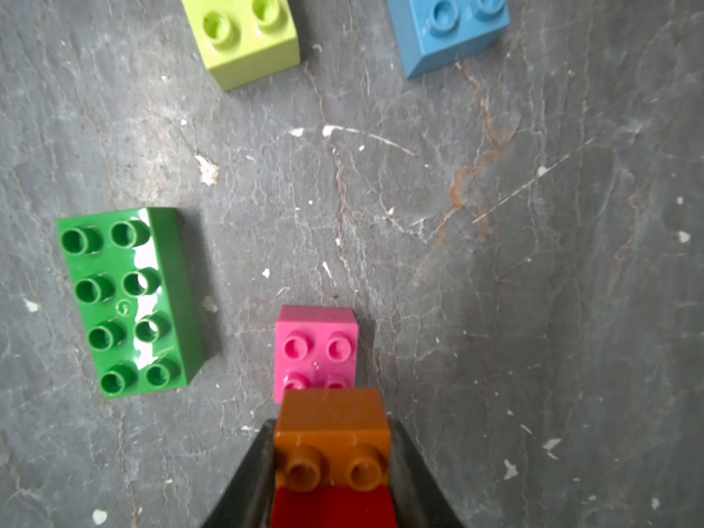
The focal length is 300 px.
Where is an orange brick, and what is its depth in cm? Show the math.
Location: (333, 435)
Endpoints: (274, 440), (390, 440)
Apparent size = 390 − 274 = 116 px
Actual size ≈ 3.2 cm
Distance = focal length × actual size ÷ apparent size = 300 × 3.2 ÷ 116 = 8.3 cm
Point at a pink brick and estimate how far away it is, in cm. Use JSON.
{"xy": [316, 345], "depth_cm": 11.4}
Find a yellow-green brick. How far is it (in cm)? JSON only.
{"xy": [245, 34], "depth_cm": 9.5}
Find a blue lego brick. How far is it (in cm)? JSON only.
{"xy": [442, 30], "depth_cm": 9.6}
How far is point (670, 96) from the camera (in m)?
0.13
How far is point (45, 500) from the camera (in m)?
0.14
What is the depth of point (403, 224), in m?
0.13
